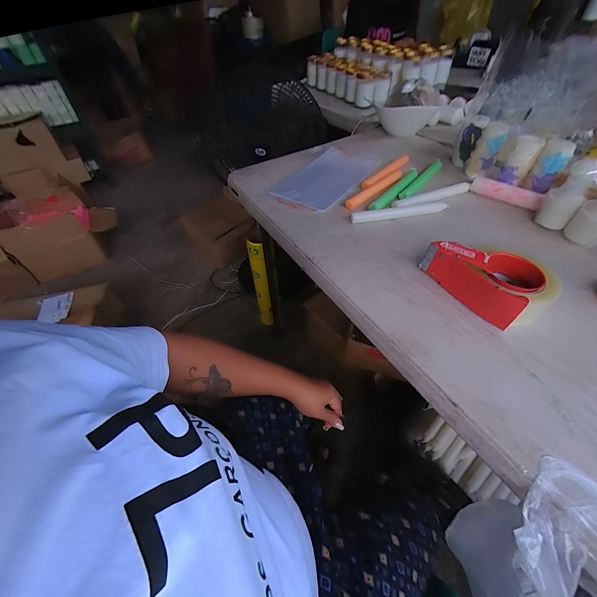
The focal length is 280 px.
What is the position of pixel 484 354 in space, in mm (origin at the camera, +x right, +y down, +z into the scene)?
(248, 76, 381)

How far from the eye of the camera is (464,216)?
0.59 metres

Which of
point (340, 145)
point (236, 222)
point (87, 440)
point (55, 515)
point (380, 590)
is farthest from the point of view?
point (236, 222)

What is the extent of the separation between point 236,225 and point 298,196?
95.8cm

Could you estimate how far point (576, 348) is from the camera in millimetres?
388

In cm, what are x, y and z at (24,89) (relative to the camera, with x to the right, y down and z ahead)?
(-167.8, -128.2, 174.2)

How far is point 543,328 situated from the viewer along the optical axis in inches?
16.09

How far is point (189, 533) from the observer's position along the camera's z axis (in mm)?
171

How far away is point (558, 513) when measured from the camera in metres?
0.28

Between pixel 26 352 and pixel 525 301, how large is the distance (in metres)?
0.51

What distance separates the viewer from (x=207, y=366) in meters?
0.39

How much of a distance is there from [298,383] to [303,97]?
92.3cm

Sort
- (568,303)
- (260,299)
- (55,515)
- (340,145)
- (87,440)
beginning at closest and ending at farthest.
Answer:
(55,515) → (87,440) → (568,303) → (340,145) → (260,299)

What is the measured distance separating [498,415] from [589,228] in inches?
16.49

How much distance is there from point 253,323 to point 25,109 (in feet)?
6.67

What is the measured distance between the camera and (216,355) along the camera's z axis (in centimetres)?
40.2

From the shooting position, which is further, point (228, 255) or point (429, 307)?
point (228, 255)

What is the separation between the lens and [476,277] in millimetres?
402

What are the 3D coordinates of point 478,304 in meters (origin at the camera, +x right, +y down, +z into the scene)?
(0.263, 0.009, 0.417)

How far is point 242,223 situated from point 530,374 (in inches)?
54.92

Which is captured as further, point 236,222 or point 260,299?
point 236,222

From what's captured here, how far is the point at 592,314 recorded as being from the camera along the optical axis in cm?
42.8

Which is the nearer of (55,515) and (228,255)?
(55,515)
